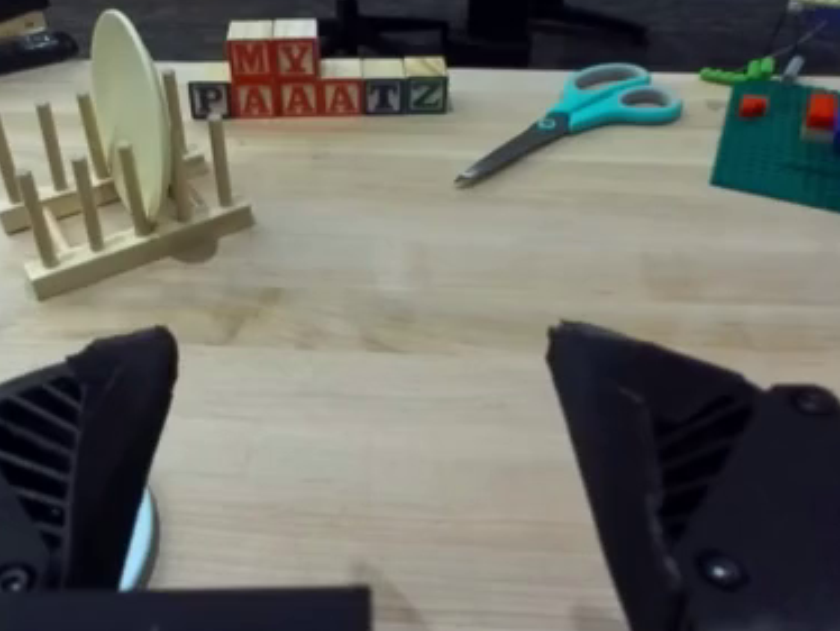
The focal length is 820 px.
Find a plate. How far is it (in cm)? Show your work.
Position in the image: (131, 108)
Edges: (108, 10), (155, 218)
Span in the image = √((155 - 108)² + (218 - 10)²) = 213 px
Real span ≈ 11.1 cm
Depth = focal length · real span / span in the image = 820 · 11.1 / 213 = 42.7 cm
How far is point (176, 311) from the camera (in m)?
0.424
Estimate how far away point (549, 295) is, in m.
0.432
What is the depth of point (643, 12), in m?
2.719
